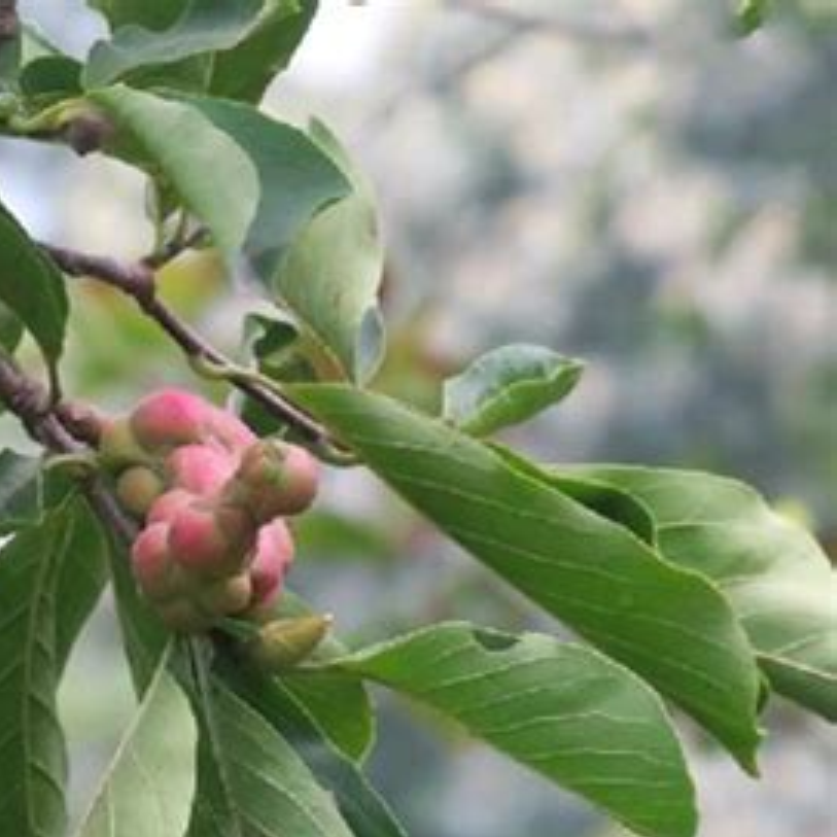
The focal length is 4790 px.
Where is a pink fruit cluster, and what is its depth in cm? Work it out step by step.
Location: (205, 508)
Edge pixels: (165, 390), (245, 613)
Span in pixels = √((245 - 165)² + (613 - 390)²) = 237 px
Actual span ≈ 4.4 cm
Distance = focal length × actual span / span in pixels = 4790 × 4.4 / 237 = 88.9 cm
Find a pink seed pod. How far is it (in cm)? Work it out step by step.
Location: (276, 480)
Edge pixels: (233, 480), (316, 477)
Span in pixels = √((316 - 233)² + (480 - 477)²) = 83 px
Actual span ≈ 1.5 cm
Distance = focal length × actual span / span in pixels = 4790 × 1.5 / 83 = 86.6 cm
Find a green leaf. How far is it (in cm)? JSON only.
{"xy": [20, 715], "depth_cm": 96.5}
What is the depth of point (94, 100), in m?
0.87
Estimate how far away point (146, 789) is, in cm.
88.0
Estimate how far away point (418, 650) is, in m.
0.89
